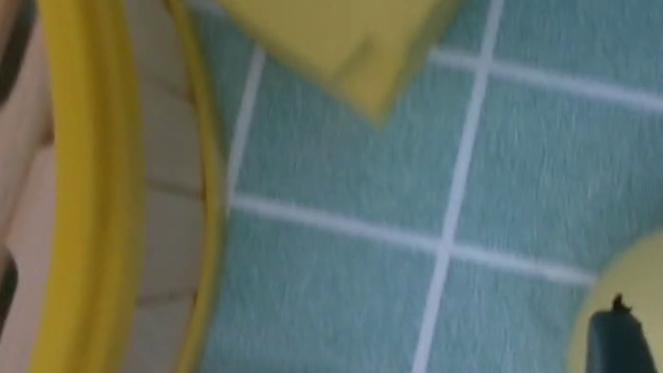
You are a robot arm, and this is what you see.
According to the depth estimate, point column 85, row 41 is 14 cm from the camera.
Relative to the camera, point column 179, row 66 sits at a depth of 17 cm.
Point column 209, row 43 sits 19 cm from the camera.
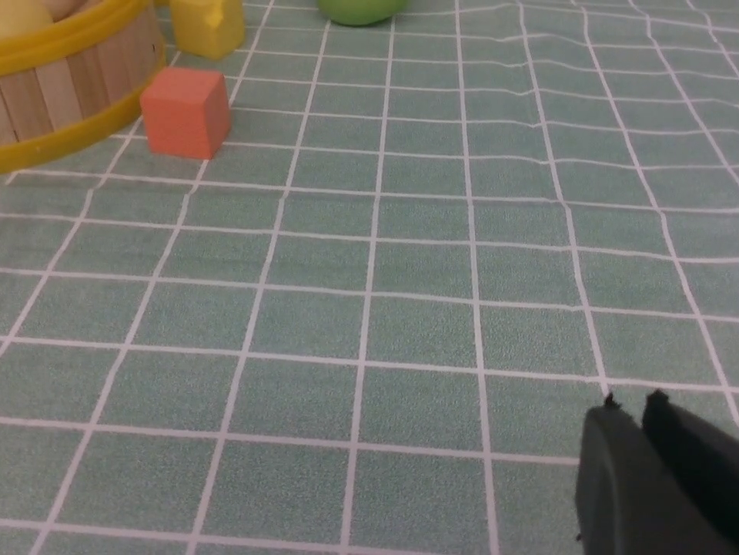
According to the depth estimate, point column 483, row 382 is 26 cm from the camera.
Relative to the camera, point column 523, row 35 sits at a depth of 49 cm.
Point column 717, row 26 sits 51 cm from the camera.
